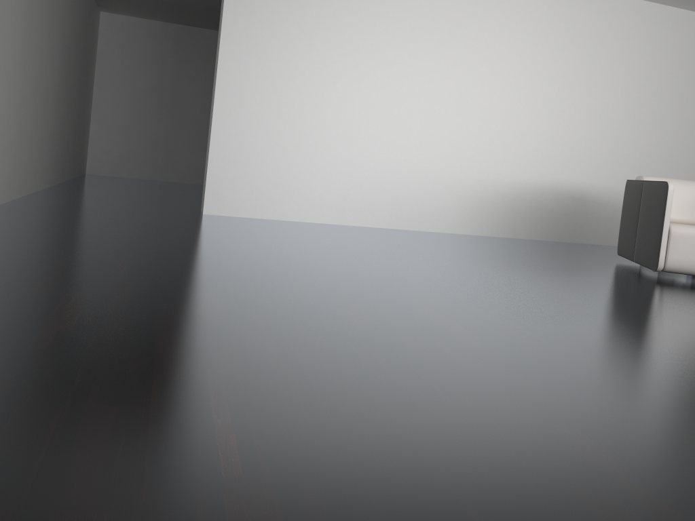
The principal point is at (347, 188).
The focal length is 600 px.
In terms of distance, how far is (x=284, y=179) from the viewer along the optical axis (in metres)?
5.11

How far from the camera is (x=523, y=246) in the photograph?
5138 millimetres

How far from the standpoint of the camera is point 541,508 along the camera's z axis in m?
1.02

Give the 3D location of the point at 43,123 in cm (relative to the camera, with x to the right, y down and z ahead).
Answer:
(-270, -58, 530)

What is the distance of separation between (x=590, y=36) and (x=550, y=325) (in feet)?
14.3

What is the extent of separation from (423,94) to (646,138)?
2.51 m

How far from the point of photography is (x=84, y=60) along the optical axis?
7.28 meters

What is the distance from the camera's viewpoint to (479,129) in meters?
5.60

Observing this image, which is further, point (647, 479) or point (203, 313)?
point (203, 313)

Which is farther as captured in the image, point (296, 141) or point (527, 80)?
point (527, 80)

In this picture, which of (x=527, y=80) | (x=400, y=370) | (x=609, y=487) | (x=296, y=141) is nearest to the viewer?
(x=609, y=487)

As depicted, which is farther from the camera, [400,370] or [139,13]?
[139,13]

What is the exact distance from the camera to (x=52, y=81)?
5.53 m

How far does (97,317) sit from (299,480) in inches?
41.4

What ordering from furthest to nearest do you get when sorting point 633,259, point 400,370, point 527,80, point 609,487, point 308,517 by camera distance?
point 527,80, point 633,259, point 400,370, point 609,487, point 308,517

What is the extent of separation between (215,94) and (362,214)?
164 centimetres

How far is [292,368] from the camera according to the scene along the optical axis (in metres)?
1.57

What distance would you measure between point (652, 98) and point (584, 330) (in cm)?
462

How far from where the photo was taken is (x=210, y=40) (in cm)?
870

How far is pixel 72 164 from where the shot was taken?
7.16 metres

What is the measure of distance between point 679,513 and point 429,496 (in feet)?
1.47

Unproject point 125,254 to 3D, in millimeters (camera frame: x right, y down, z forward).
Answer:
(-1070, 314, 2877)

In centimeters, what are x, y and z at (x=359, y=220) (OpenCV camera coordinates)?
(11, 29, 533)
